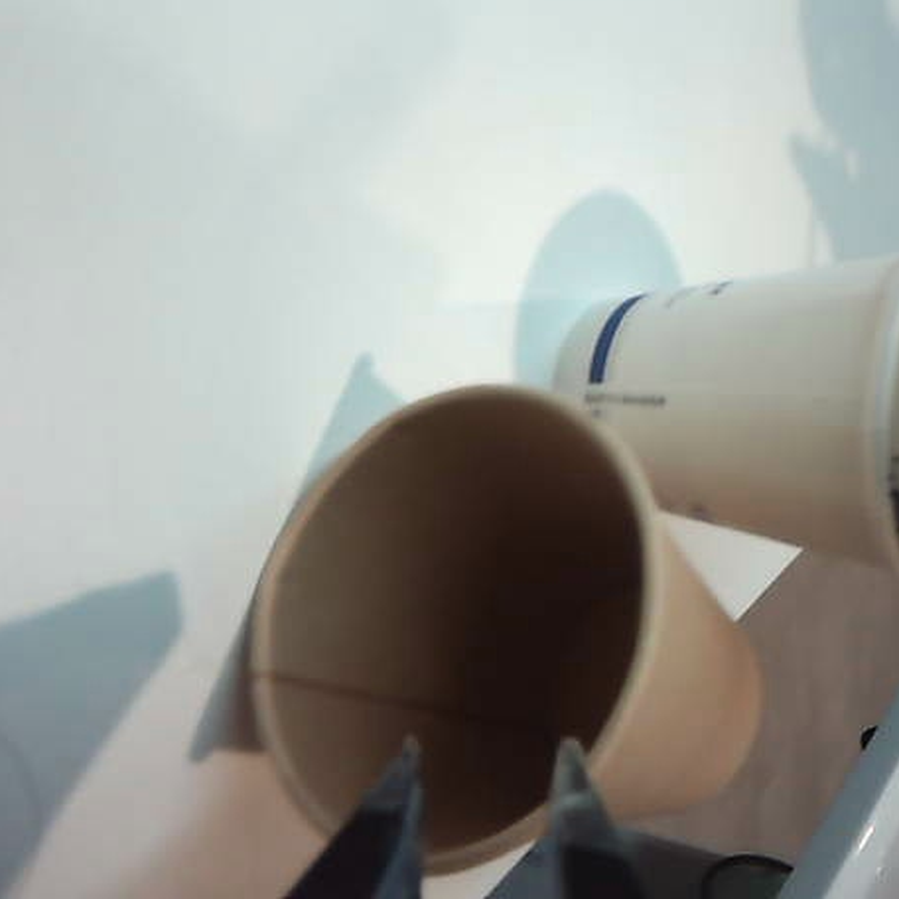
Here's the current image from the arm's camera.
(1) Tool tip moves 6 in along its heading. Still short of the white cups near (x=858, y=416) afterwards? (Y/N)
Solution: N
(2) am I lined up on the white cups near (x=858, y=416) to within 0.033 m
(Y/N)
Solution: N
